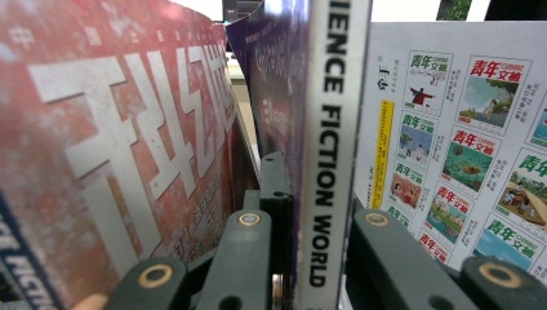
Q1. i need the depth for the red-covered magazine at (123, 149)
Reply in plain English.
A1. The estimated depth of the red-covered magazine at (123, 149) from the camera is 47mm.

Q2. Ranking the surface at (501, 119) and the surface at (365, 103) by distance from the camera, which comes out farther? Reply in plain English.
A2. Measured from the camera, the farther of the surface at (501, 119) and the surface at (365, 103) is the surface at (365, 103).

Q3. Distance, the surface at (465, 164) to the surface at (457, 262)? Reply in plain English.
A3. In the real scene, the surface at (465, 164) and the surface at (457, 262) are separated by 58mm, point to point.

